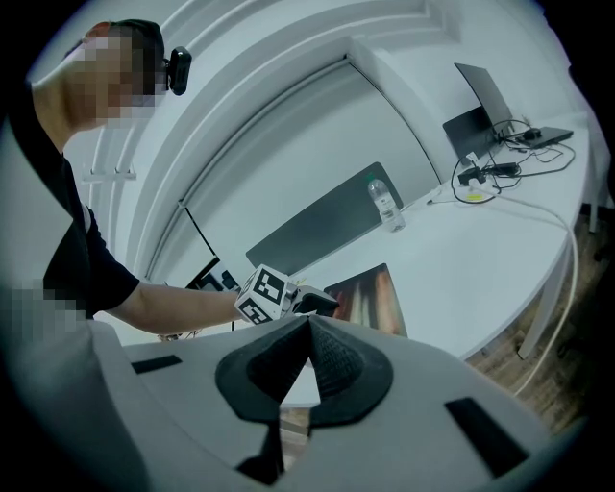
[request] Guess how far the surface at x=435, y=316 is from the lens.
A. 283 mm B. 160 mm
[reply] B
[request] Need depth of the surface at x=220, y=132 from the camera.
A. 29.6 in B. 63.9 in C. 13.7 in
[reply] A
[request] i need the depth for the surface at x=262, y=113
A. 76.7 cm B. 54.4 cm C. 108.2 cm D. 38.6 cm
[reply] A
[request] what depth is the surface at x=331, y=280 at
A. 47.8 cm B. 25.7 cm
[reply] A
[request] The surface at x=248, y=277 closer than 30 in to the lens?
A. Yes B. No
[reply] B
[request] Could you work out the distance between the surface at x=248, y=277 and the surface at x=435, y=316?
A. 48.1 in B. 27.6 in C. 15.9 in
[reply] A
